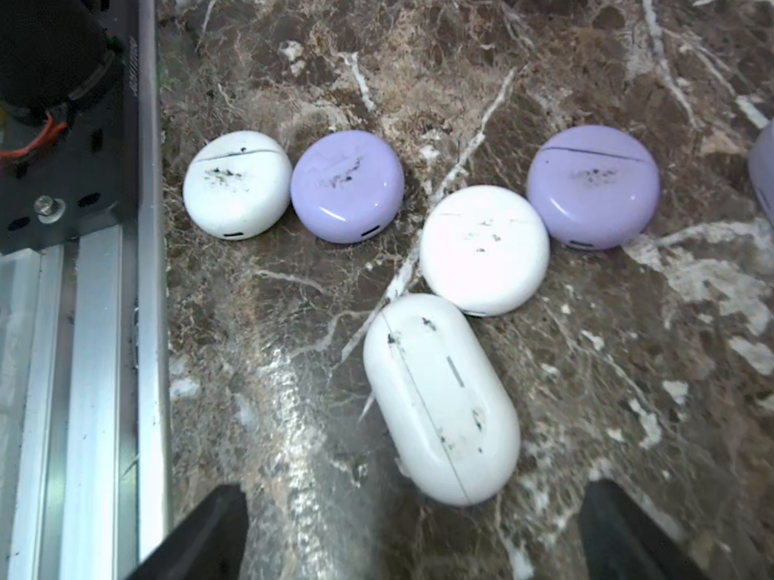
Before grasping, in my camera's picture, do I need to go up or down to point straight at the lilac case at (345, 177)?
Answer: up
to reach the lilac case at (345, 177) do the jaws go right? Answer yes or no.
Answer: no
What distance along the pointing axis separates the jaws from the lilac case at (345, 177)?
Answer: 11.5 cm
